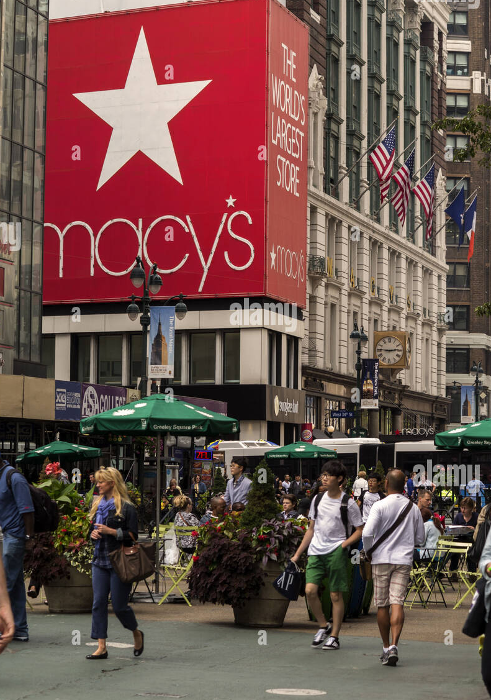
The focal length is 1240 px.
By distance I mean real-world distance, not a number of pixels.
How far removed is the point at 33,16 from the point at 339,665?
35.6 meters

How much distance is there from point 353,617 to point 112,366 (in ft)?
141

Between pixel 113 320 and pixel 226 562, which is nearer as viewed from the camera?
pixel 226 562

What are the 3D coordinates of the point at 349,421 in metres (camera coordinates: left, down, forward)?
(-5.63, 3.85, 66.76)

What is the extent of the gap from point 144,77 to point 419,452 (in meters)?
21.3

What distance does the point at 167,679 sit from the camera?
10.9 m

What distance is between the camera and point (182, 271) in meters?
56.0

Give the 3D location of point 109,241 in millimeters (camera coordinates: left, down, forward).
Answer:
(6299, -5006, 57450)

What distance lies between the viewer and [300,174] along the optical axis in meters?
58.3

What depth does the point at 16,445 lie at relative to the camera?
38.8m

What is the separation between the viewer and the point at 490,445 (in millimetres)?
21729

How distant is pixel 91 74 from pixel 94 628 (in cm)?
4871

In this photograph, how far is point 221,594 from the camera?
579 inches

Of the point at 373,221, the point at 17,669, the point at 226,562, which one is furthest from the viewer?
the point at 373,221

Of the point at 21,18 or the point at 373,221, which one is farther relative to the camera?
the point at 373,221

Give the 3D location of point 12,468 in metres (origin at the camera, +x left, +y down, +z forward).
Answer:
(2.54, 1.29, 13.54)

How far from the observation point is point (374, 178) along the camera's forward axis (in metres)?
70.1

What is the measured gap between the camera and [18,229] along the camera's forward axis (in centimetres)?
4157

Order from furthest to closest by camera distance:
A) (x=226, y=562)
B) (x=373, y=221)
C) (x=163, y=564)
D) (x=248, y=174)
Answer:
(x=373, y=221)
(x=248, y=174)
(x=163, y=564)
(x=226, y=562)

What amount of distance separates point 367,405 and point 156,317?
10996 mm

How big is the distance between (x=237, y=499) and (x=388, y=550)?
11.2 meters

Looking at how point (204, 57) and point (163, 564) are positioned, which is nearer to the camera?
point (163, 564)

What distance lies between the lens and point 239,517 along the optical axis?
15.5 meters
